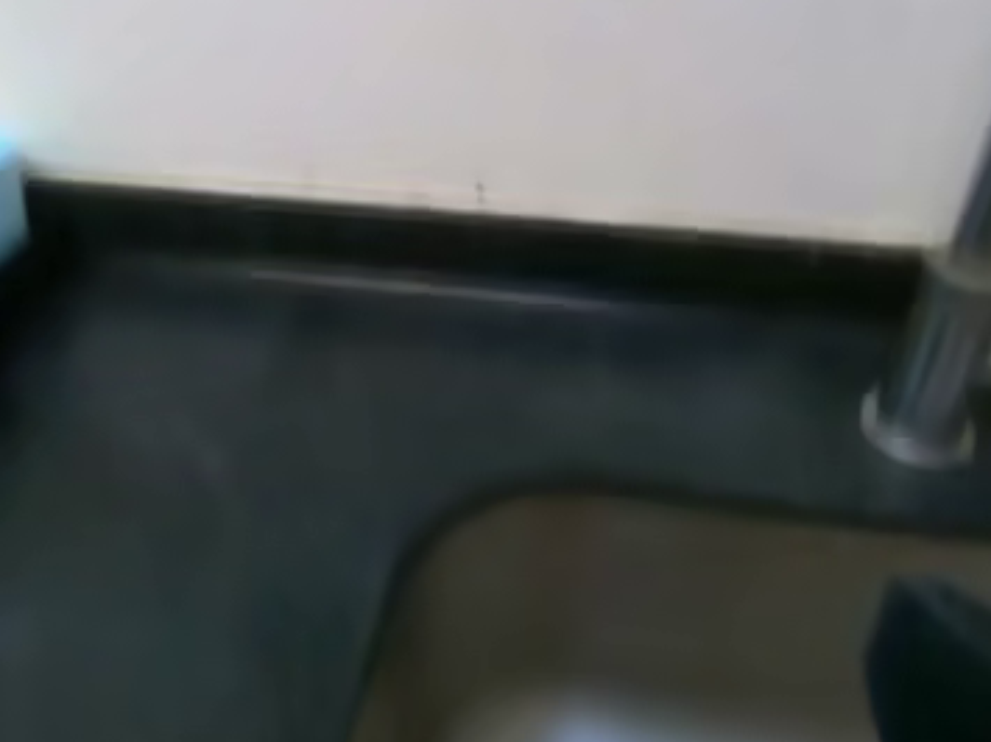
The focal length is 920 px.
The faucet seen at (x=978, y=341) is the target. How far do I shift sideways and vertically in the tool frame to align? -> Shift 22.5 cm to the right and 12.5 cm down.
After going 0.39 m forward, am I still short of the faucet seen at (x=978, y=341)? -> no
